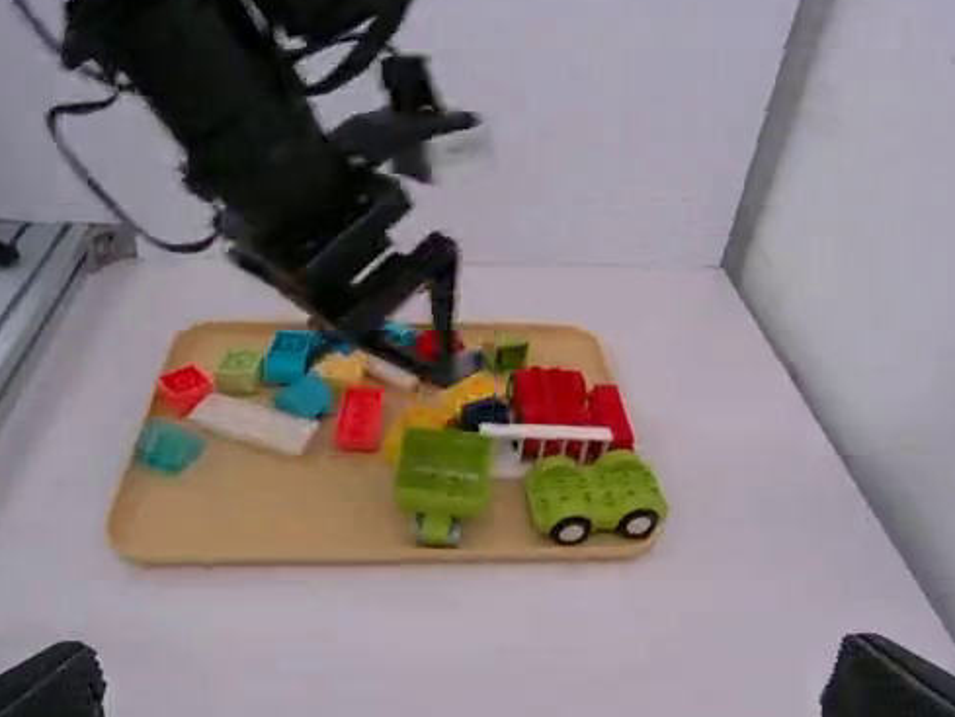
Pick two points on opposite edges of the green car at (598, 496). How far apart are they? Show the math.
True size ≈ 9.4 cm
Edges: (527, 503), (661, 491)
Apparent size = √((661 − 527)² + (503 − 491)²) = 135 px
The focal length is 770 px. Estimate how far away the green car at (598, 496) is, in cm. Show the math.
Depth = focal length × true size / apparent size = 770 × 9.4 / 135 = 53.6 cm
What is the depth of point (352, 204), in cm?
34.3
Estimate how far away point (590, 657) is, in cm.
46.8
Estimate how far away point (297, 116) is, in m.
0.32
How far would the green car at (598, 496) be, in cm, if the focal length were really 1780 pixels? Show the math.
Depth = focal length × true size / apparent size = 1780 × 9.4 / 135 = 123.9 cm
